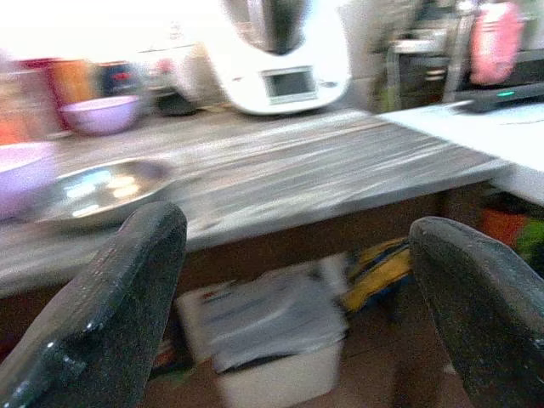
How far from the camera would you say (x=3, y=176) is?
35.4 centimetres

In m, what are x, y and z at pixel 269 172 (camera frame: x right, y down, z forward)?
(-0.008, -0.041, 0.454)

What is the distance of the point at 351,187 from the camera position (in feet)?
1.29

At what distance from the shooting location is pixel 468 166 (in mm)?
417

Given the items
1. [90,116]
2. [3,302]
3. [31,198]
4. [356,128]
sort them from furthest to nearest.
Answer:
[90,116] → [356,128] → [31,198] → [3,302]

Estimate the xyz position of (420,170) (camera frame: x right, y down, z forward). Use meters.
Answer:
(0.177, -0.041, 0.419)

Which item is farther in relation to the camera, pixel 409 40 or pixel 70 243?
pixel 409 40

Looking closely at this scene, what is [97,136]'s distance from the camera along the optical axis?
740 millimetres

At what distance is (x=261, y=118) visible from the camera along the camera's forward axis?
2.449 ft

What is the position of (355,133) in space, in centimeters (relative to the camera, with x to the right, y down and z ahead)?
(13.7, -12.1, 58.6)

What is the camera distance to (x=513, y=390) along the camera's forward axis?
0.206 feet

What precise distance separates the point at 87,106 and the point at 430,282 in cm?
84.3

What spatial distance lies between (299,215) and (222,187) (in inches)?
4.64

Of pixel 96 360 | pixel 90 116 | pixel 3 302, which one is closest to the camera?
pixel 96 360

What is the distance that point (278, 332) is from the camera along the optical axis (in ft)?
2.66

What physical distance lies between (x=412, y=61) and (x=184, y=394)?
106.9 cm

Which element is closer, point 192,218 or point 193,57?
point 192,218

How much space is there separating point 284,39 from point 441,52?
1.231 ft

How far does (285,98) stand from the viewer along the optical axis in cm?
70.9

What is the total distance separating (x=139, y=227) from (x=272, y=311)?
81.7 cm

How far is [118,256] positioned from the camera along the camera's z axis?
2.73 inches

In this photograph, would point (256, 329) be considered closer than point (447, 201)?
No

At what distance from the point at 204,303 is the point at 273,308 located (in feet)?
0.59
